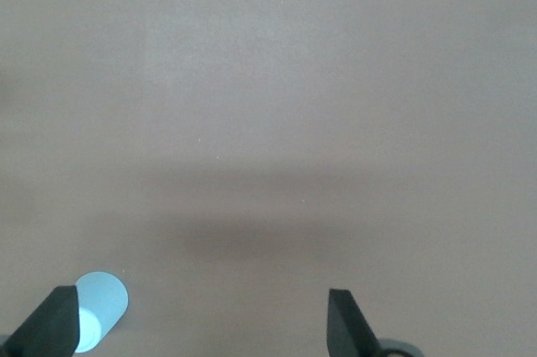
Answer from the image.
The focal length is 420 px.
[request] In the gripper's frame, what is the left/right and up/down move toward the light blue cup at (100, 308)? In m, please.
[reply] Left 0.148 m; down 0.175 m
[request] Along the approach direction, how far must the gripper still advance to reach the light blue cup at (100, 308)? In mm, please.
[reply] About 323 mm
